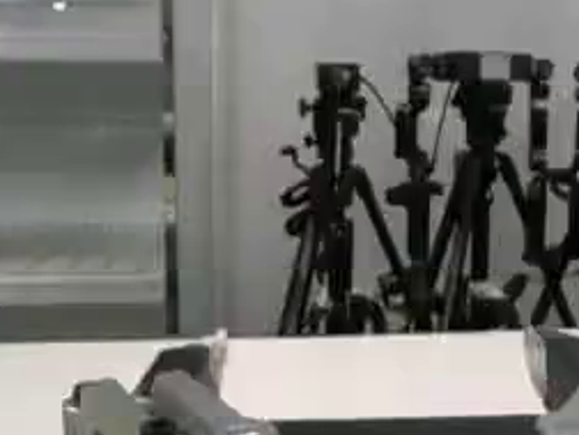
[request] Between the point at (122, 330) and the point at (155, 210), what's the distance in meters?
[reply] 0.24 m
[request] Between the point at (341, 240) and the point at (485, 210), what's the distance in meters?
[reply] 0.32 m
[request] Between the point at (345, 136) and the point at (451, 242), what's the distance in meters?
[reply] 0.32 m
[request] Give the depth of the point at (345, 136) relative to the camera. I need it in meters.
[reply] 1.19 m
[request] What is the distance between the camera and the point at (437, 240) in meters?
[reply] 1.36 m
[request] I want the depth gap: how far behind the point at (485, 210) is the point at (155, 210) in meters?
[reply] 0.21 m
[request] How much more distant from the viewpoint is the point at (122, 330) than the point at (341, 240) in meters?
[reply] 0.33 m
